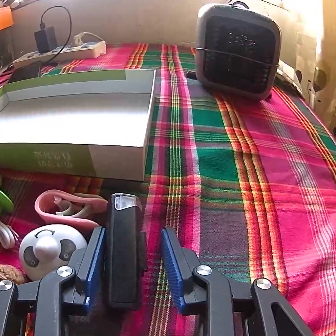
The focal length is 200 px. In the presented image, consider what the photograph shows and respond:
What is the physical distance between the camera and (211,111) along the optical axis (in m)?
0.240

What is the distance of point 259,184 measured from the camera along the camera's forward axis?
0.540ft

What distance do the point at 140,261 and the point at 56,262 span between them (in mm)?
47

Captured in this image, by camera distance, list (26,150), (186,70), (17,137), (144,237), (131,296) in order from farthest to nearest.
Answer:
(186,70), (17,137), (26,150), (144,237), (131,296)

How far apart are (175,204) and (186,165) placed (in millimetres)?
40

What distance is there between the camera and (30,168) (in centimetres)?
14.6

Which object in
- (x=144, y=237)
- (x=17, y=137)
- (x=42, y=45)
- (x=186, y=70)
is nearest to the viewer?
(x=144, y=237)

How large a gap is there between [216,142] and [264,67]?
143 mm

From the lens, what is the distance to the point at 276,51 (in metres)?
0.208

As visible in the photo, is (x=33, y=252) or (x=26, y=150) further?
(x=26, y=150)

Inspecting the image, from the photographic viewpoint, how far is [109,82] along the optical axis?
236mm

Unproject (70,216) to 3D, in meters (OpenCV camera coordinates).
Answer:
(-0.062, 0.031, 0.117)

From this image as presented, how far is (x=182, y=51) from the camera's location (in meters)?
0.443

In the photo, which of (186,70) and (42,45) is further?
(42,45)

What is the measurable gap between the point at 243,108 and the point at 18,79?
1.336 feet

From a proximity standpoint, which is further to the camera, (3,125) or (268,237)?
(3,125)

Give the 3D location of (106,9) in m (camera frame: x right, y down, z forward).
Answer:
(-0.147, -0.458, 0.424)

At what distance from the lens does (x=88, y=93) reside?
9.71 inches

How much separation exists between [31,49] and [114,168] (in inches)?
25.50

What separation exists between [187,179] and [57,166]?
10.4cm

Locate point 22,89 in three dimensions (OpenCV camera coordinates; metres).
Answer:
(-0.211, -0.126, 0.229)

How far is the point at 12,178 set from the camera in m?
0.144

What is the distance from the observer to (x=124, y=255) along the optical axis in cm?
9.5
